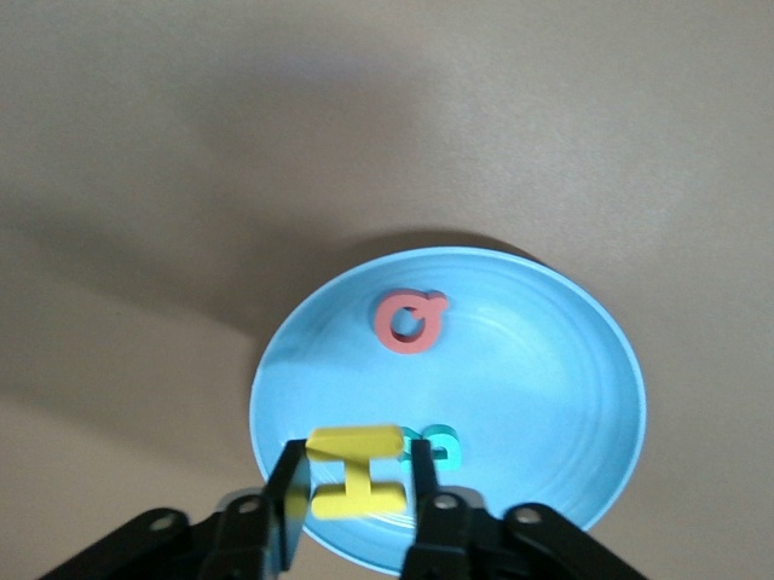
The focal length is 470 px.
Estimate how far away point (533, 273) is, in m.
0.210
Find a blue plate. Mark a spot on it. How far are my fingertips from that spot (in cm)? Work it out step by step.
Where the fingertips would meet: at (358, 462), depth ≈ 16.4 cm
Blue plate: at (530, 369), depth ≈ 24.4 cm
Ahead = object depth - fingertip depth = 24.4 - 16.4 = 8.0 cm
Right of the fingertips ≈ 8.4 cm
Down from the fingertips ≈ -1.9 cm
Straight-line distance = √(ahead² + right² + down²) = √(8.0² + 8.4² + (-1.9)²) = 11.8 cm
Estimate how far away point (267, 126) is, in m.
0.212
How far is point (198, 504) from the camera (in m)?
0.285
